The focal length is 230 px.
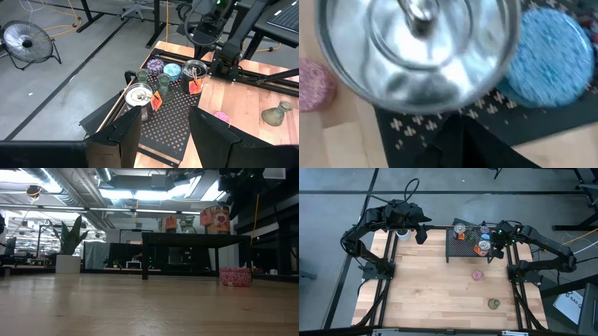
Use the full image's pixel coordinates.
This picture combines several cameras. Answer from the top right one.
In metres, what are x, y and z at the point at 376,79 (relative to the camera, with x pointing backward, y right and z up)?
(-0.082, -0.026, 0.002)

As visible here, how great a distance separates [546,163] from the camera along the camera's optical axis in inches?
12.59

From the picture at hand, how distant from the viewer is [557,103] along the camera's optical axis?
0.143 m

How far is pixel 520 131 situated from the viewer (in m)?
0.178

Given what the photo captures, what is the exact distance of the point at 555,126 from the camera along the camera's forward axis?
181mm

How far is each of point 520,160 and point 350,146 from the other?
0.272 meters

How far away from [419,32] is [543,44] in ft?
0.302

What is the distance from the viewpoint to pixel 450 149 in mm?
71

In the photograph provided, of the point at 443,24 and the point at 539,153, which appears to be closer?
the point at 443,24

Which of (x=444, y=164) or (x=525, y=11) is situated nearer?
(x=444, y=164)

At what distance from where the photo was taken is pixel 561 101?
14.3 centimetres

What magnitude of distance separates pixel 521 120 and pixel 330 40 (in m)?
0.147

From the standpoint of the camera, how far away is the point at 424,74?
85 millimetres

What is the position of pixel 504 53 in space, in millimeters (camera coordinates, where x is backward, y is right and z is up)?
(-91, 22, 12)

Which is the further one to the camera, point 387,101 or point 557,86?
point 557,86

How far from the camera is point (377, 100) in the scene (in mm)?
80

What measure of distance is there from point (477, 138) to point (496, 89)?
10.3 centimetres
